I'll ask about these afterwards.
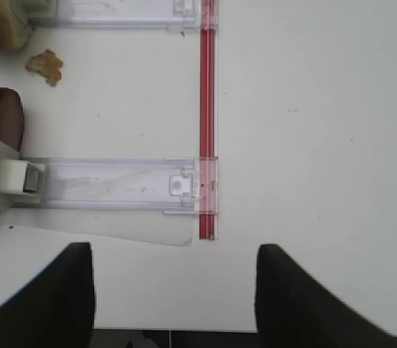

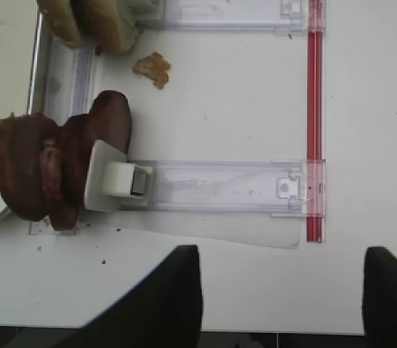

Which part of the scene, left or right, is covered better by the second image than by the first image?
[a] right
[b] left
b

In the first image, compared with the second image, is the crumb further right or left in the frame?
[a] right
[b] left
b

